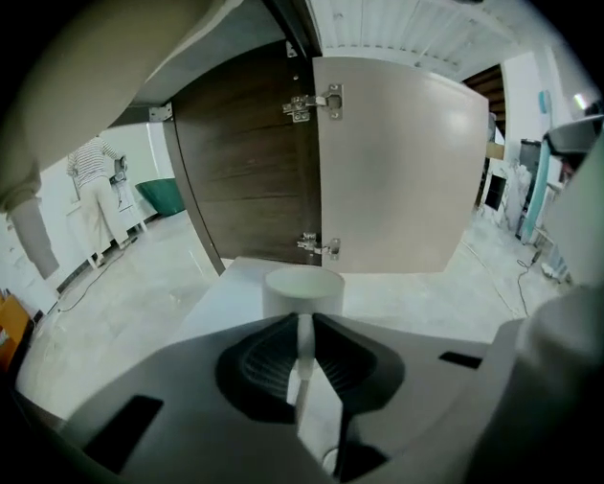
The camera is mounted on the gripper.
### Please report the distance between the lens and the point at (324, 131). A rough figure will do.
~21 centimetres

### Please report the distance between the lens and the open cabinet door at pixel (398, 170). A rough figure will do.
~22 centimetres

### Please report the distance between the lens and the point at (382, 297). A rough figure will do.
~52 centimetres

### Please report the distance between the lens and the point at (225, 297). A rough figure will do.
~33 centimetres

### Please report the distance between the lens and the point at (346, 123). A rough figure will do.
~19 centimetres

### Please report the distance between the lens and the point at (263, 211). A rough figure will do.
~35 centimetres

